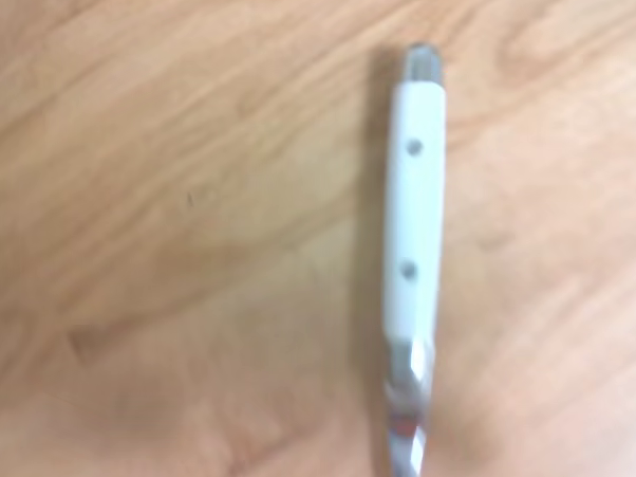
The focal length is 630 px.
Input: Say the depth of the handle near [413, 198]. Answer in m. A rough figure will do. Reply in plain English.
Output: The handle near [413, 198] appears at a camera distance of 0.18 metres.
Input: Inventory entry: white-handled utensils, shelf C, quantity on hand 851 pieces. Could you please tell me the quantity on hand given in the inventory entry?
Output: The quantity on hand is 851 pieces.
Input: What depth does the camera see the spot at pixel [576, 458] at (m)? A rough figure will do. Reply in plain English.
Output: The spot at pixel [576, 458] is at a depth of 0.18 metres.
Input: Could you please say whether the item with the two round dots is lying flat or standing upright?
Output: Lying flat
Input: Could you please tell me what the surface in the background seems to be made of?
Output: Wood, or a wood-look material
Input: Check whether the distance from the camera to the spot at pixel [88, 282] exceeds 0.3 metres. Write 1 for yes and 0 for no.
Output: 0
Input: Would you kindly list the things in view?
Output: A utensil or tool with a white handle and shiny metal parts is on a wood-grain surface.
